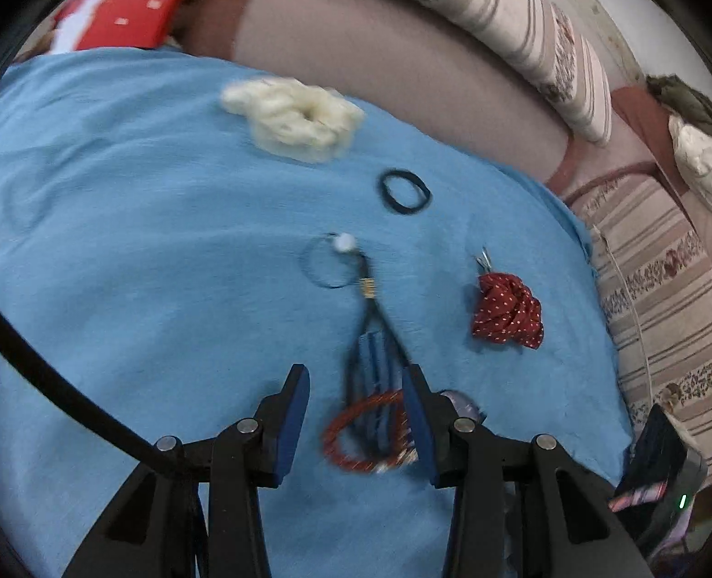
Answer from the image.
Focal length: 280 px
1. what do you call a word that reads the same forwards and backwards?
a palindrome
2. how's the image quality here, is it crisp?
not really, it looks a bit soft and grainy, though the main items are still easy to make out.
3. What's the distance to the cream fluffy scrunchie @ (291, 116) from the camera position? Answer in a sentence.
Its depth is about 18.1 cm.
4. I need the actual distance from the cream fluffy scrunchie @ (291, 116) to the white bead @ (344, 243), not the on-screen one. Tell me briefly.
About 11.2 cm.
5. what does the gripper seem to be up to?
it looks like it's over a cloth with small accessories scattered on it, probably to pick up or sort them.
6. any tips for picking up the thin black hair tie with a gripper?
close the jaws gently on one side of the ring right down at the fabric, since it's thin and lies nearly flat.
